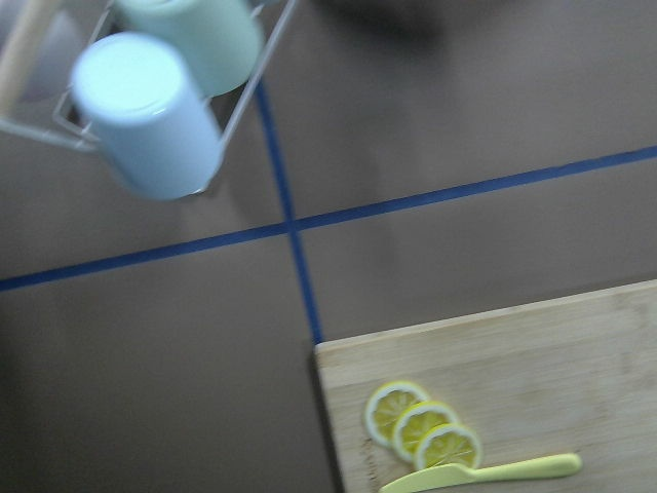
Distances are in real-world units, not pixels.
distance pixel (450, 470) and pixel (381, 237) Answer: 20.6 centimetres
How far apart, point to point, are pixel (553, 177) and pixel (134, 443)? Answer: 43.6 centimetres
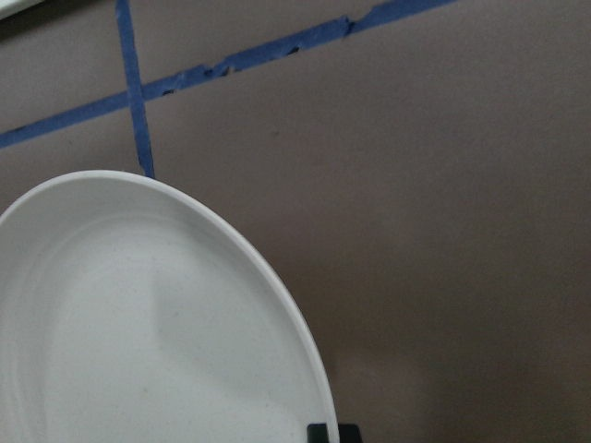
distance pixel (349, 192) and pixel (488, 357) Answer: 9.4 centimetres
How far apart, point to point, are pixel (462, 83) and pixel (471, 187)? Answer: 4.6 centimetres
